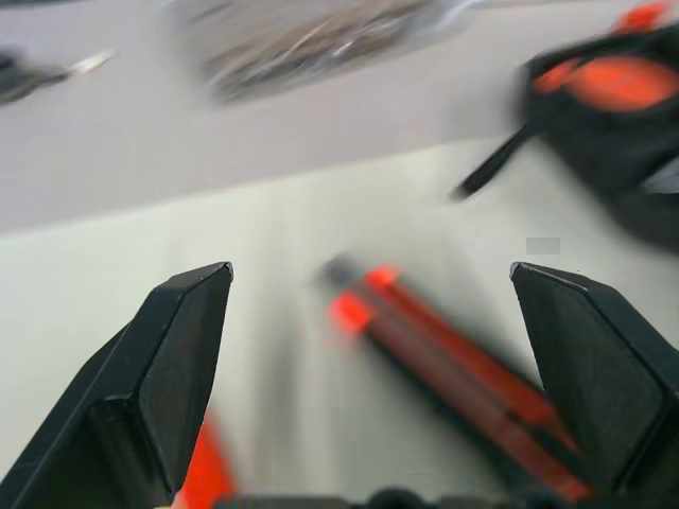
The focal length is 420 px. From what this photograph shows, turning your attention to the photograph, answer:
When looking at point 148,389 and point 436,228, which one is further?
point 436,228

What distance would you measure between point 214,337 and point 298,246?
4.04 inches

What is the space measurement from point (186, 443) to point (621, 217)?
0.589ft

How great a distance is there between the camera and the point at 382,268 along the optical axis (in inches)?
6.91

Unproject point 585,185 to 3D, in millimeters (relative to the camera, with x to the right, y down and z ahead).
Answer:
(108, -31, 185)

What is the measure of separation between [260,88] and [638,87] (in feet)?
0.710

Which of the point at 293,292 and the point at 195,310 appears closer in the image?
the point at 195,310

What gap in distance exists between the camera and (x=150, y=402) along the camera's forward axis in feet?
0.200

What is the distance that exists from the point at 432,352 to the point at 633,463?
76 millimetres

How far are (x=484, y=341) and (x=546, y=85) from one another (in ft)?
0.456

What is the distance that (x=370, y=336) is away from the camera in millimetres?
155

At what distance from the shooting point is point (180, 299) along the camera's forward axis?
0.239ft

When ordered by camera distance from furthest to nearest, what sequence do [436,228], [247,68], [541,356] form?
[247,68], [436,228], [541,356]

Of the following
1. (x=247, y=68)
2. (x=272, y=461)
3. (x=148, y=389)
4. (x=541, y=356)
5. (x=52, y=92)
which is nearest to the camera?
(x=148, y=389)

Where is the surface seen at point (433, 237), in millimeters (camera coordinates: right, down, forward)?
(41, -8, 187)

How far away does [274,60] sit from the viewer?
28.2 cm

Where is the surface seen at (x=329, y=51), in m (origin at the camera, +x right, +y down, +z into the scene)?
(-0.008, -0.141, 0.289)

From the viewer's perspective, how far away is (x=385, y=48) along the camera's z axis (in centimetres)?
30.2

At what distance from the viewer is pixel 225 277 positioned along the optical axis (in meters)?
0.100

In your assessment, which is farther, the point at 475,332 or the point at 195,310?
the point at 475,332

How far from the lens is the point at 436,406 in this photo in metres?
0.138

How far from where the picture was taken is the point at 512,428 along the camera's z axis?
0.393 feet

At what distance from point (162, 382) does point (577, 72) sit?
230 millimetres
